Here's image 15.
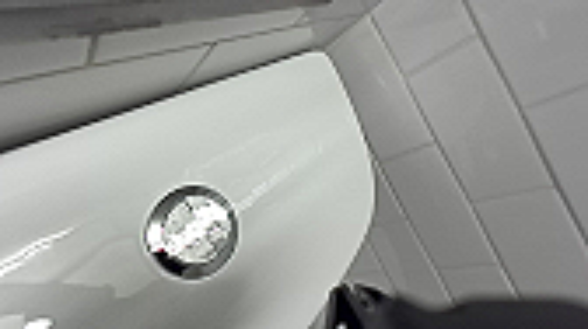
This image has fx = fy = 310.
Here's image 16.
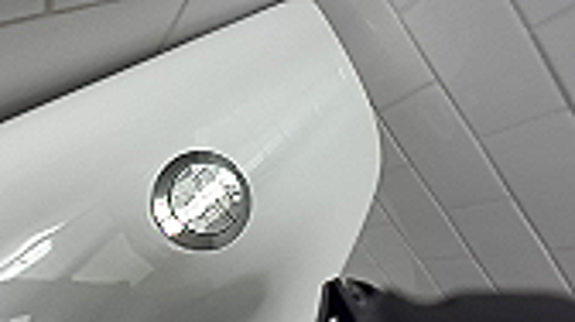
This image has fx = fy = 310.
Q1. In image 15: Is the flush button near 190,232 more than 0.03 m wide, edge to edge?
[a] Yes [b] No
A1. a

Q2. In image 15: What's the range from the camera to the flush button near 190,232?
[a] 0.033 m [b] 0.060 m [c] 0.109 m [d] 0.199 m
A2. d

